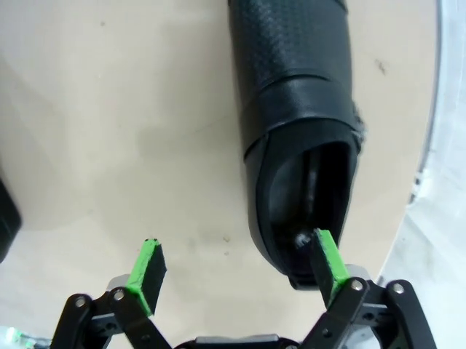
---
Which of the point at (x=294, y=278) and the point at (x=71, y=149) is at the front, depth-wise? the point at (x=294, y=278)
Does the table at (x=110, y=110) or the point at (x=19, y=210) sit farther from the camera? the point at (x=19, y=210)
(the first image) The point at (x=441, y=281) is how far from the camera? ~39.5 inches
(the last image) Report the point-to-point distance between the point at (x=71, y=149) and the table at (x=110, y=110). ~2.2 inches
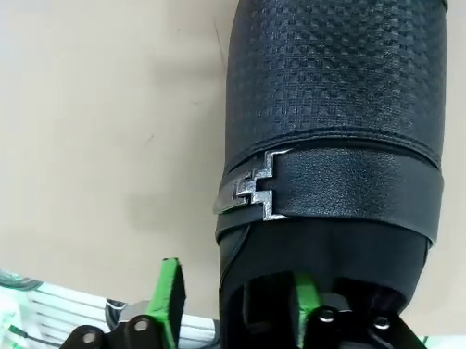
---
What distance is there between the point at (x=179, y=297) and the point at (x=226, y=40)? ~4.7 inches
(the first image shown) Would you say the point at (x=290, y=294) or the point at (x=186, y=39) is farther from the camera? the point at (x=290, y=294)
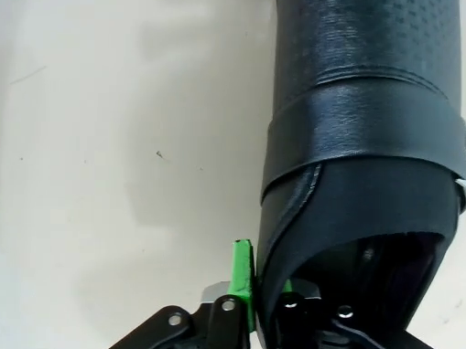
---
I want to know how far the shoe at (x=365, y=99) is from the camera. ~3.3 inches
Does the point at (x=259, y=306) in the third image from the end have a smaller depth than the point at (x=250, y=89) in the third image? no
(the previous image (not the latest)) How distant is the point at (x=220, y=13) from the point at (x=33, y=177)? ~6.2 inches
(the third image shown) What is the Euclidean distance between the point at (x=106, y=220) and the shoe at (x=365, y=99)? ~6.3 inches
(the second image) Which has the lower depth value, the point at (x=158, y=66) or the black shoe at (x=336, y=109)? the black shoe at (x=336, y=109)
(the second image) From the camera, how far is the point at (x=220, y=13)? ~6.0 inches
